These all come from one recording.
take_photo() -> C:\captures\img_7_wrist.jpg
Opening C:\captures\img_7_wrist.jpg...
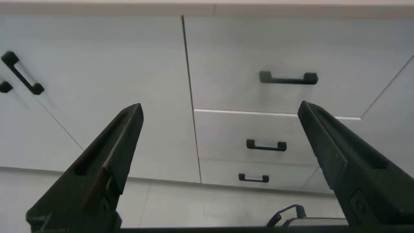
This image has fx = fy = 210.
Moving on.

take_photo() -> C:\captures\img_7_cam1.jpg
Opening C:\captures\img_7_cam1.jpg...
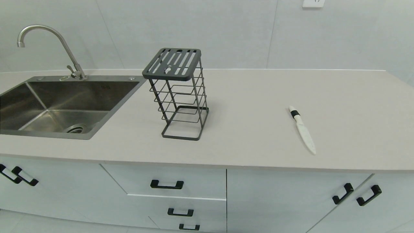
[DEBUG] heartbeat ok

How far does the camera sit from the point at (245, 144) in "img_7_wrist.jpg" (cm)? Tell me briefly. About 55.7 centimetres.
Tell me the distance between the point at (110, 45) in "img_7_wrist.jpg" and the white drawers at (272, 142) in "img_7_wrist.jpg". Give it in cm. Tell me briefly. Close to 41.9 centimetres.
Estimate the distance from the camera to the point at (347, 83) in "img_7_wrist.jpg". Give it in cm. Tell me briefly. About 37.9 centimetres.
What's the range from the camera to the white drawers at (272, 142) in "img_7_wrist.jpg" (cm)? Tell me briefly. I'd estimate 53.7 centimetres.
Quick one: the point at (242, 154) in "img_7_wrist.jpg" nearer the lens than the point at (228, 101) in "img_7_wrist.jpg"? no
